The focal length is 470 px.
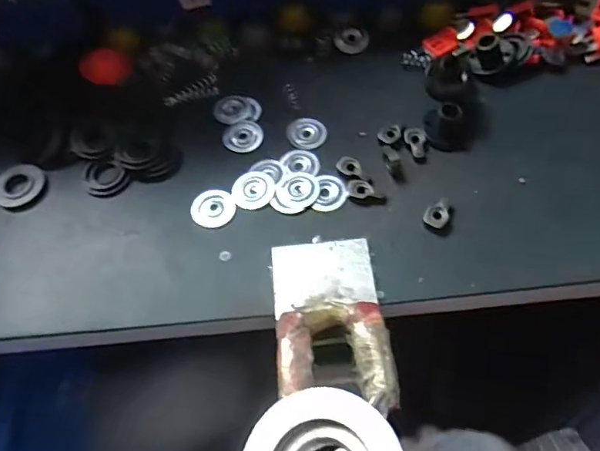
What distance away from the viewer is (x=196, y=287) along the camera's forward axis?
0.361 metres

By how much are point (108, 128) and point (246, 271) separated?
0.627ft

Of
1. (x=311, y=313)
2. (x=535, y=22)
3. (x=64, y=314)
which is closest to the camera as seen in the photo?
(x=311, y=313)

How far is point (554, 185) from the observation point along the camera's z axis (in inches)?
15.11

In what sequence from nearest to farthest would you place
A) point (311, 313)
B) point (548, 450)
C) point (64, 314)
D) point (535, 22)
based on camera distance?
1. point (311, 313)
2. point (64, 314)
3. point (548, 450)
4. point (535, 22)

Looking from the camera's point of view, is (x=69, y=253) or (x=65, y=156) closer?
(x=69, y=253)

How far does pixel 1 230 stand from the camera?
1.302 feet

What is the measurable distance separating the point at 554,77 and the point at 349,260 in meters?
0.268

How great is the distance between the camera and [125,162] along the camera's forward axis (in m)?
0.410

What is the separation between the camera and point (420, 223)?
37.5cm

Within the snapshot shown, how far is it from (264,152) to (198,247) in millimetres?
105

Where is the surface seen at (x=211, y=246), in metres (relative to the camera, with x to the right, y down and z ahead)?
(-0.070, 0.017, 0.377)

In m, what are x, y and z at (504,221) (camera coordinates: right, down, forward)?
(0.162, -0.003, 0.373)

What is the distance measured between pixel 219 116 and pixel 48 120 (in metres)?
0.152

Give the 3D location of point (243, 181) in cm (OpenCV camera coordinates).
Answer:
(-4.9, -3.7, 40.3)

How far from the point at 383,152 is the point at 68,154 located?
0.278 metres

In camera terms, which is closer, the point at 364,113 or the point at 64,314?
the point at 64,314

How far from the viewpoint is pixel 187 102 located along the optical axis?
0.447 metres

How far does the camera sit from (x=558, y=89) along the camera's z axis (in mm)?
429

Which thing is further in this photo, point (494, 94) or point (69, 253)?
point (494, 94)

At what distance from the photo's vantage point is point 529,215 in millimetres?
376

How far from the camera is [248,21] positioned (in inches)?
18.96

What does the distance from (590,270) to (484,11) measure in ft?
0.874
